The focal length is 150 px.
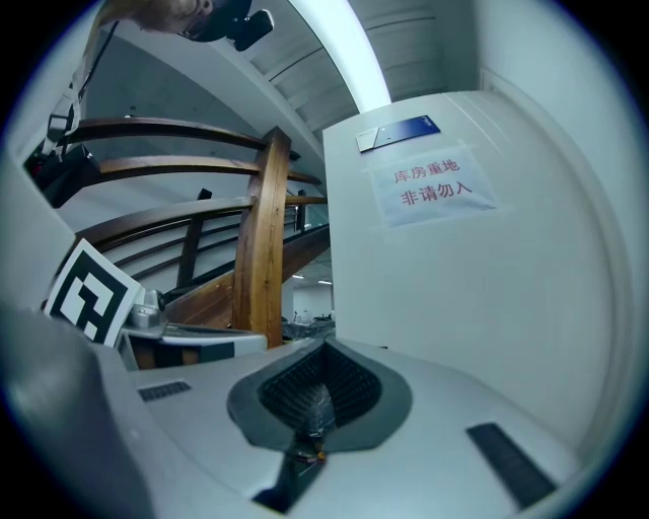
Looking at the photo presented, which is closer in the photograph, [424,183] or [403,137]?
[424,183]

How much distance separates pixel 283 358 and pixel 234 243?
2152mm

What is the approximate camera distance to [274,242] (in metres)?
0.63

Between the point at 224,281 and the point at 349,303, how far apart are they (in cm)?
49.5

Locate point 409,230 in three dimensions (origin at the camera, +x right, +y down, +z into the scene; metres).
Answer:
(0.195, -0.068, 0.329)

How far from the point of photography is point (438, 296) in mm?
271

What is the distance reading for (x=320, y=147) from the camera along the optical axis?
3.618 feet

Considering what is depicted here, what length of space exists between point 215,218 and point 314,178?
4.542 ft

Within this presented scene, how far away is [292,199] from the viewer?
35.85 inches

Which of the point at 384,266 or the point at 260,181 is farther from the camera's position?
the point at 260,181

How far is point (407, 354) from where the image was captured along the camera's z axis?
27.2 centimetres

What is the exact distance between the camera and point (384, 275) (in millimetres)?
336

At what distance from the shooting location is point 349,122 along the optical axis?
51.0 cm

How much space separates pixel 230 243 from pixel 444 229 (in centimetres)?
214.3

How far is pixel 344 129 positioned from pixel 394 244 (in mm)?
536

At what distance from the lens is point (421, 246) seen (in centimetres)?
30.9

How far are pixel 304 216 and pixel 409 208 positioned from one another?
3.10m

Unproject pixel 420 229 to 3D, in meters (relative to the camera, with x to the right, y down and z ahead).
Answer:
(0.217, -0.070, 0.317)

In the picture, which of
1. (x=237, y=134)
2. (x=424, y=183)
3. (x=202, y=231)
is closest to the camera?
(x=424, y=183)

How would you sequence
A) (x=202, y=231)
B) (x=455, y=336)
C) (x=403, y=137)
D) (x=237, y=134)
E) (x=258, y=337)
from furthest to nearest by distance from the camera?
(x=202, y=231)
(x=237, y=134)
(x=403, y=137)
(x=455, y=336)
(x=258, y=337)

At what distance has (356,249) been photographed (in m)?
0.38

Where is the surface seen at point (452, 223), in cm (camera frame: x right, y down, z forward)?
(28.5, -8.2, 28.2)

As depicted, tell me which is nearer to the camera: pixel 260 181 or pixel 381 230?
pixel 381 230
